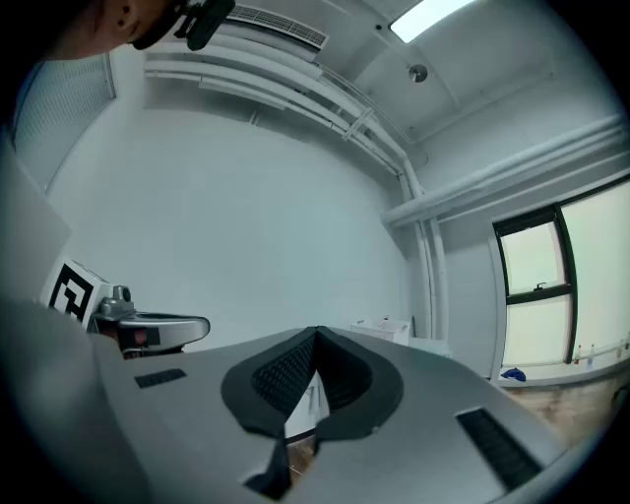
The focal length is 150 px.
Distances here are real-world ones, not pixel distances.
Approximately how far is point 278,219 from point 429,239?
1.710 metres

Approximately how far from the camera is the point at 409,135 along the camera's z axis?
1.631 m

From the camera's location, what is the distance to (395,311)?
1.520 meters

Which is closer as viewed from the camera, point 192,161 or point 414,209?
point 192,161

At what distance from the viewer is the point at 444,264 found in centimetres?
131.5

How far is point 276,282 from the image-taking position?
2.969 feet

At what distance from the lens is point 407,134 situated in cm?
164.0

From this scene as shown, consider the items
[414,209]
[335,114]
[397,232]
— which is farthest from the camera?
[397,232]

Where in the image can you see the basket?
(384, 329)

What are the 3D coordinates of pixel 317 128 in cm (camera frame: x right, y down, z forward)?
(0.9, -149.4, 150.2)

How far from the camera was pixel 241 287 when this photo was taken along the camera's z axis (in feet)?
2.581

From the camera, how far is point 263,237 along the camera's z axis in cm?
92.3

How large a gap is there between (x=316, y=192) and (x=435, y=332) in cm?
194.9

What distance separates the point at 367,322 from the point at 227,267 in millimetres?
1067

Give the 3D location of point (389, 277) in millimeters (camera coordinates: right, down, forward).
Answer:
(820, 290, 1572)

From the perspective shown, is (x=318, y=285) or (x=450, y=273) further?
(x=450, y=273)

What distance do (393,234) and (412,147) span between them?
4.487 ft

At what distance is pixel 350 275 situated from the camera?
1.259 m
